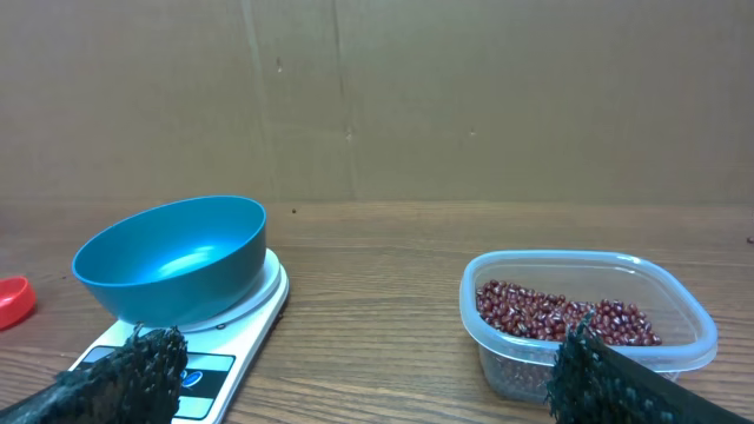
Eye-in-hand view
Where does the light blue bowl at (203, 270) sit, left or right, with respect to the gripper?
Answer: left
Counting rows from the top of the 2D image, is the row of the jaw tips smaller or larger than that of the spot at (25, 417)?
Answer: smaller
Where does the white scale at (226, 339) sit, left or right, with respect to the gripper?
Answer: left
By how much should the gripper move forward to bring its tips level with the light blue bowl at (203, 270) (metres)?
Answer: about 0.184 metres
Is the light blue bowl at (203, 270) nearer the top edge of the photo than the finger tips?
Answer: yes
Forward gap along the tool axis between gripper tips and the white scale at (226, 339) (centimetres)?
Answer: about 18.7 centimetres
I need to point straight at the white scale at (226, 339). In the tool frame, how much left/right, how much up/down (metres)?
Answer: 0.132 metres left, then 0.174 metres down
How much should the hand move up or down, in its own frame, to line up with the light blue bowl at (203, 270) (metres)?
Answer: 0.099 metres down
